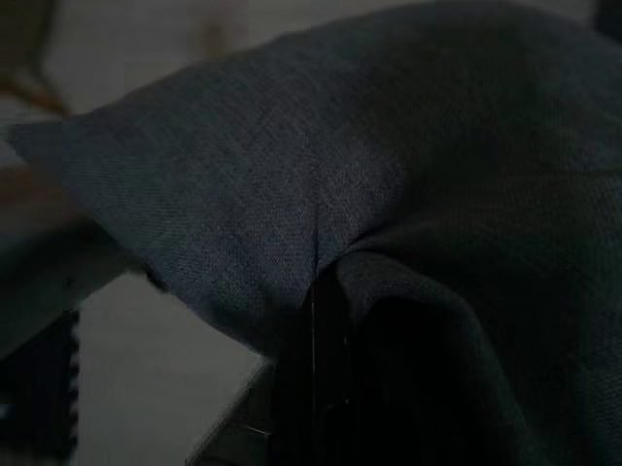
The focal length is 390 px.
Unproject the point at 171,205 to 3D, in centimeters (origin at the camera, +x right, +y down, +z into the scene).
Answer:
(-3.3, -0.5, 9.2)

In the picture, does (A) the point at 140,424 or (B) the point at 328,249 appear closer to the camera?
(B) the point at 328,249

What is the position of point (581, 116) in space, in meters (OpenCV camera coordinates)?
(0.063, -0.026, 0.092)

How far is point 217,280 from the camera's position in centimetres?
9.4

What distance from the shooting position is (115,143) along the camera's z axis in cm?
9.4

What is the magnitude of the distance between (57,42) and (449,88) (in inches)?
41.83

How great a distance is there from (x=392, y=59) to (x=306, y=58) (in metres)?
0.022

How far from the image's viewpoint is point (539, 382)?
0.075 m

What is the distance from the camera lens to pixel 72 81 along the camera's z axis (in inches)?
35.43

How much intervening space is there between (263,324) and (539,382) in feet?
0.196

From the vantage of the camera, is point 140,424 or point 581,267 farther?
point 140,424

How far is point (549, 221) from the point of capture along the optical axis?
0.246 ft

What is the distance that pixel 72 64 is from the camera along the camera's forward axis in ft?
2.920

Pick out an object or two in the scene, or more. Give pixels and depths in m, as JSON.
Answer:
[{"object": "grey pillow", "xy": [322, 175], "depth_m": 0.094}]

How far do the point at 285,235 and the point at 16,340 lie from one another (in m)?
0.178

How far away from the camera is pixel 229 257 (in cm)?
9.4

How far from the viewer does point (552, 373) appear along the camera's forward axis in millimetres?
74

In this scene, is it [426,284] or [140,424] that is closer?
[426,284]
